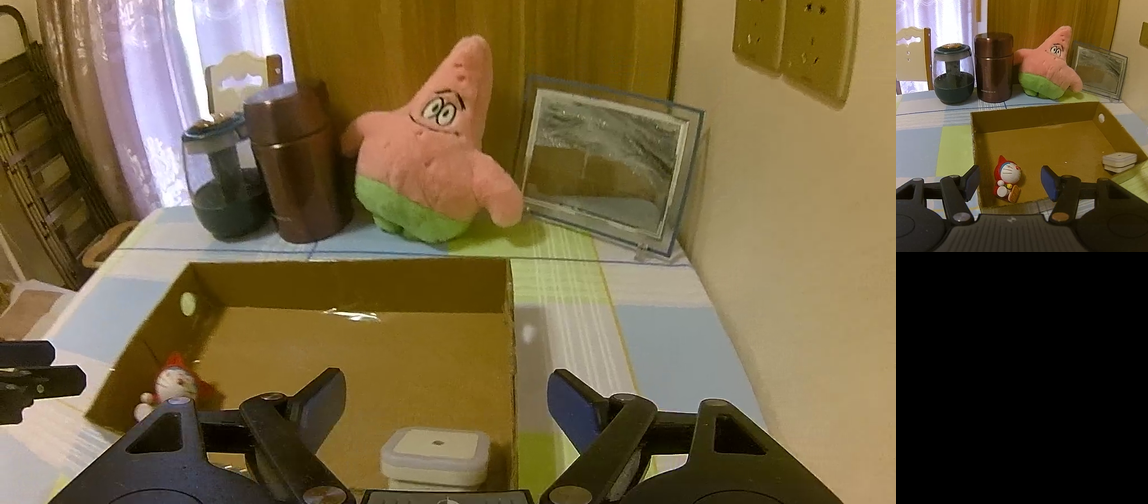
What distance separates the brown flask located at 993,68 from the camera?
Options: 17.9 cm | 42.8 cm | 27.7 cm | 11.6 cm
42.8 cm

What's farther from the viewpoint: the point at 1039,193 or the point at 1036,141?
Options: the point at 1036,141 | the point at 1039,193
the point at 1036,141

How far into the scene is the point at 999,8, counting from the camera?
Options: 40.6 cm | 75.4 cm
40.6 cm

